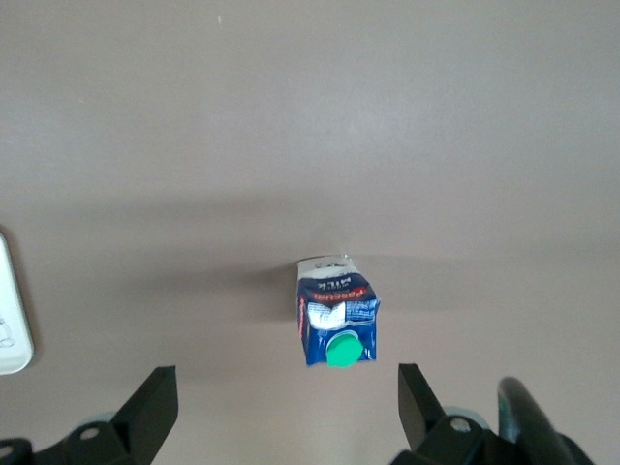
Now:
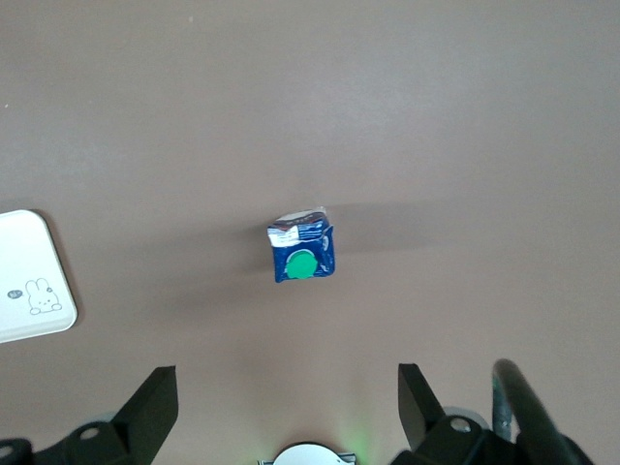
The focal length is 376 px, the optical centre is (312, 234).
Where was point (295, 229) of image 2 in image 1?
[343, 307]
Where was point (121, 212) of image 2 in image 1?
[104, 237]
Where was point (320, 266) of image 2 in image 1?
[364, 352]
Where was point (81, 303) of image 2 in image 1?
[40, 340]
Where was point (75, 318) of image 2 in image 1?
[29, 357]
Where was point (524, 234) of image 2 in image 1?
[559, 305]
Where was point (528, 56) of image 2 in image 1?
[591, 116]
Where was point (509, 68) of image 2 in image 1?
[569, 126]
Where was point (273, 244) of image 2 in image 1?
[313, 323]
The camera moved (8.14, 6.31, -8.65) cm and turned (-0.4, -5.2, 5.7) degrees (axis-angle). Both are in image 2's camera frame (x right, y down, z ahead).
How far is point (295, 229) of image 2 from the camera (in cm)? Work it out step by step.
Same point in image 1: (343, 307)
Lens distortion: small
Corrected for the turn = (343, 307) rotated by (0.4, 5.2, -5.7) degrees = (385, 300)
Disparity in x = 385 - 295 = 90 px
Pixels from centre = 385 - 312 = 73 px
Depth = (focal length * move right - pixels from centre * move ahead) / disparity = (376 * 8.14 - 73 * (-8.65)) / 90 = (3060.64 - (-631.45)) / 90 = 3692.09 / 90 = 41.0 cm
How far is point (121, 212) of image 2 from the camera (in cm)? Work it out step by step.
Same point in image 1: (104, 237)
Lens distortion: small
Corrected for the turn = (104, 237) rotated by (0.4, 5.2, -5.7) degrees = (148, 252)
Disparity in y = 252 - 212 = 40 px
Pixels from centre = 252 - 234 = 18 px
Depth = (focal length * move down - pixels from centre * move ahead) / disparity = (376 * 6.31 - 18 * (-8.65)) / 40 = (2372.56 - (-155.7)) / 40 = 2528.26 / 40 = 63.2 cm
